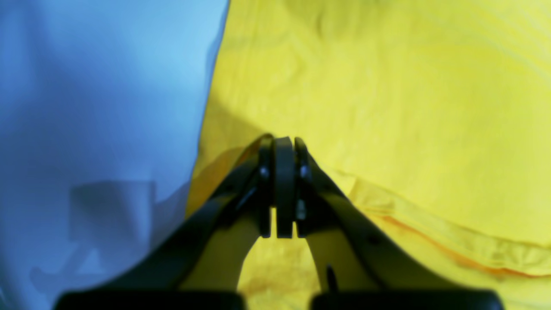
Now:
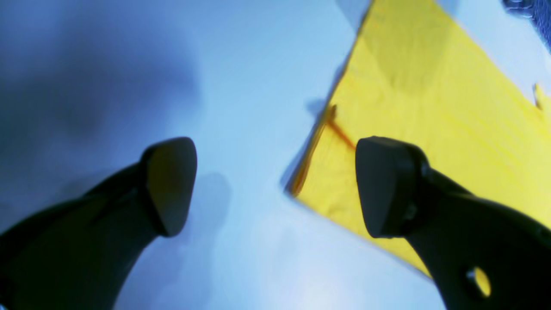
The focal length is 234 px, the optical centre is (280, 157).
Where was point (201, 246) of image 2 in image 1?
out of view
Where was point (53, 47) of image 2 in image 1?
out of view
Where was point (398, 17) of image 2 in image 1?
out of view
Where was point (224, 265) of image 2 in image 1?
out of view
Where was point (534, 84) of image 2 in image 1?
out of view
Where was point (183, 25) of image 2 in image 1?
out of view
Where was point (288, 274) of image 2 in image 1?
out of view
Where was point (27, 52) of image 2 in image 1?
out of view
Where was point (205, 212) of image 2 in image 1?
out of view
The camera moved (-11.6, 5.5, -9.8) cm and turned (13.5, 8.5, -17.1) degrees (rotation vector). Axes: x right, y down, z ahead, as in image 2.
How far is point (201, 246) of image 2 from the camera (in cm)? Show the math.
In image 1: out of view, so can't triangulate
Depth: about 17.9 cm
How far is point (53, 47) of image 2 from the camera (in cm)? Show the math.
In image 1: out of view, so can't triangulate
Depth: about 18.4 cm
